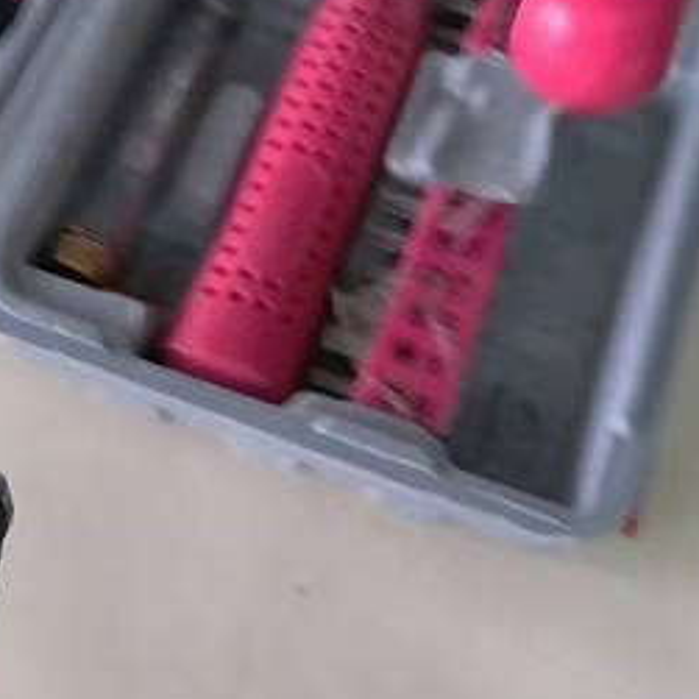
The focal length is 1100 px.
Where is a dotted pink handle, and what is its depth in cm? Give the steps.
Location: (246, 321)
Edge pixels: (258, 140), (368, 189)
Span in the image = √((368 - 258)² + (189 - 140)²) = 120 px
True span ≈ 2.2 cm
Distance from the camera = focal length × true span / span in the image = 1100 × 2.2 / 120 = 20.2 cm
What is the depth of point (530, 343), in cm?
20.5
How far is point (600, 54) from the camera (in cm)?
11.5
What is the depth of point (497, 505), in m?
0.176
